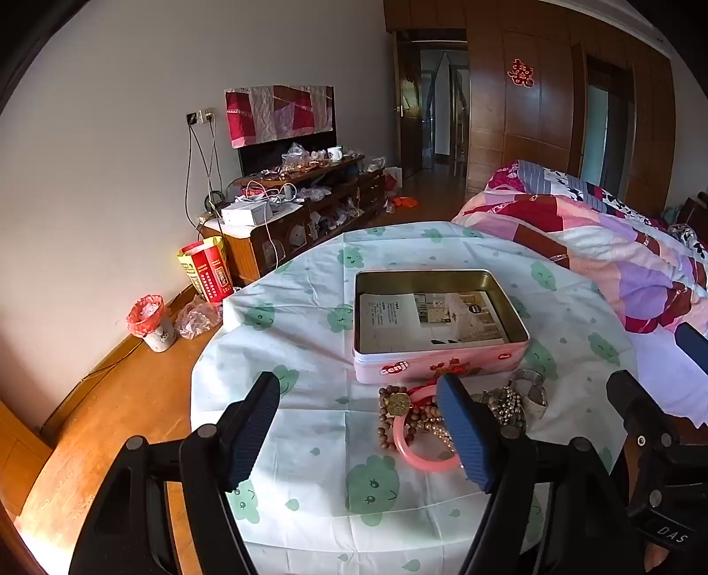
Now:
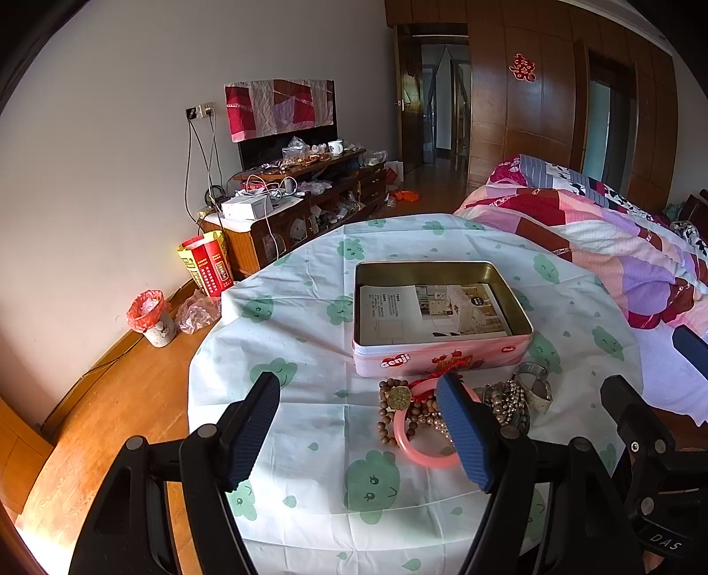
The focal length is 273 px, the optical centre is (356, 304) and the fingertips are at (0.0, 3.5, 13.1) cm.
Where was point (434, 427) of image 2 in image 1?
[432, 432]
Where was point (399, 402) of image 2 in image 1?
[399, 408]
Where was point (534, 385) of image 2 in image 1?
[530, 391]
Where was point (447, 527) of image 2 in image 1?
[446, 528]
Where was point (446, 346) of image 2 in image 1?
[444, 354]
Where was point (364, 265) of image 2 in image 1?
[364, 274]
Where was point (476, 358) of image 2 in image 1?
[473, 366]
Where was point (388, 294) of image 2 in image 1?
[387, 302]
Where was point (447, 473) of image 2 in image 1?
[445, 476]
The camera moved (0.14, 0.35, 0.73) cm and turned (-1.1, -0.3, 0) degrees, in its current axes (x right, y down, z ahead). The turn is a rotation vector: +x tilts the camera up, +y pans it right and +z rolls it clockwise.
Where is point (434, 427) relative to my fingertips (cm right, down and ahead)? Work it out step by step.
In image 1: (432, 432)
Lens distortion: too large to triangulate
Estimated depth ~ 22.6 cm
Right of the camera ~ 7.1 cm
Down from the camera ~ 11.2 cm
Offset = (right, down, depth) - fingertips = (7.1, 11.2, 22.6) - (0.0, 3.5, 13.1) = (7.1, 7.7, 9.5) cm
Would the fingertips close on that exact spot? no
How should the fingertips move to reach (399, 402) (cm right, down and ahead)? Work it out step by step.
In image 1: (399, 408)
Lens distortion: small
With the camera's turn undone = (399, 408) rotated by (1.1, 0.3, 0) degrees = (400, 402)
Parallax in x = 400 - 399 = 1 px, too small to triangulate
Estimated depth ~ 21.6 cm
Right of the camera ~ 3.6 cm
Down from the camera ~ 8.2 cm
Offset = (right, down, depth) - fingertips = (3.6, 8.2, 21.6) - (0.0, 3.5, 13.1) = (3.6, 4.7, 8.5) cm
Would the fingertips close on that exact spot? no
